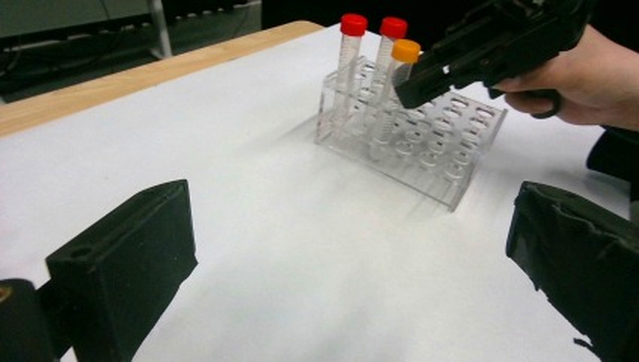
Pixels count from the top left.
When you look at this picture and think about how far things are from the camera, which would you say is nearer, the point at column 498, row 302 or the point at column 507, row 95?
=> the point at column 498, row 302
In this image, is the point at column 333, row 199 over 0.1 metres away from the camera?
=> yep
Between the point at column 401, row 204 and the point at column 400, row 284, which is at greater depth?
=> the point at column 401, row 204
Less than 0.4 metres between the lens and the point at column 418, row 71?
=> yep
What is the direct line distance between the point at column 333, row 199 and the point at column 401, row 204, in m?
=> 0.062 metres
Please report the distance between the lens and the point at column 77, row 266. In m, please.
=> 0.054 metres
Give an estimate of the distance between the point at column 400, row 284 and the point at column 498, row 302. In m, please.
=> 0.071 metres
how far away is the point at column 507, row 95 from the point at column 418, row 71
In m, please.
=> 0.082 metres
